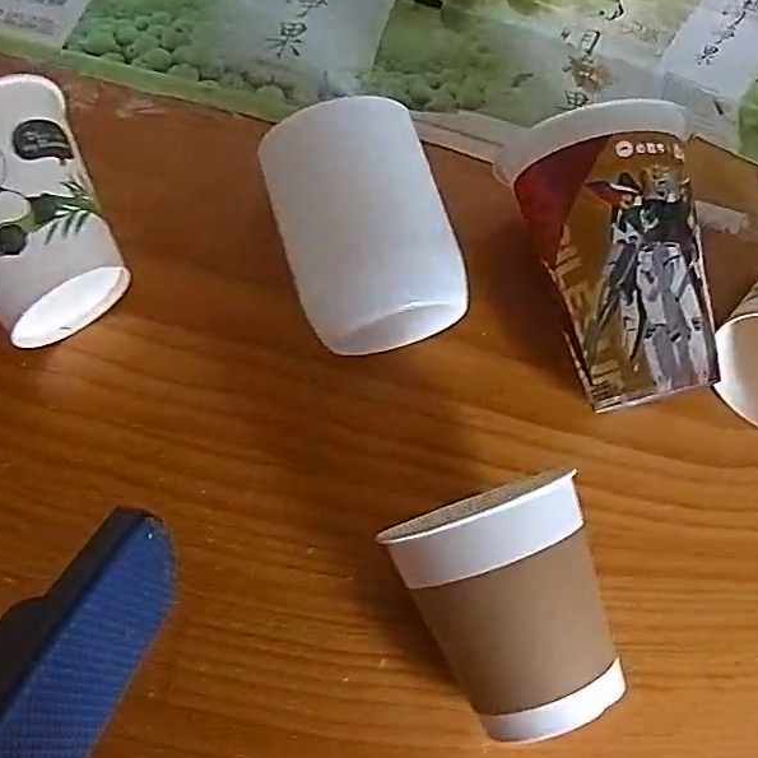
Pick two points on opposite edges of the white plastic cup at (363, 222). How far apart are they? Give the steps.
Real size: about 6.2 cm
Opposite edges: (285, 249), (439, 198)
Size in pixels = sqrt((439 - 285)^2 + (249 - 198)^2) = 162 px
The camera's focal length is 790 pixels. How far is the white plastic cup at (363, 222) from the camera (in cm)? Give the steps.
Distance from the camera = focal length * real size / size in pixels = 790 * 6.2 / 162 = 30.2 cm
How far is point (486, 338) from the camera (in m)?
0.338
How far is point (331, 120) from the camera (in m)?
0.294
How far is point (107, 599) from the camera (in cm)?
8.8
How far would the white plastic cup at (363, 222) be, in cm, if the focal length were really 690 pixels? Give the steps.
Distance from the camera = focal length * real size / size in pixels = 690 * 6.2 / 162 = 26.4 cm
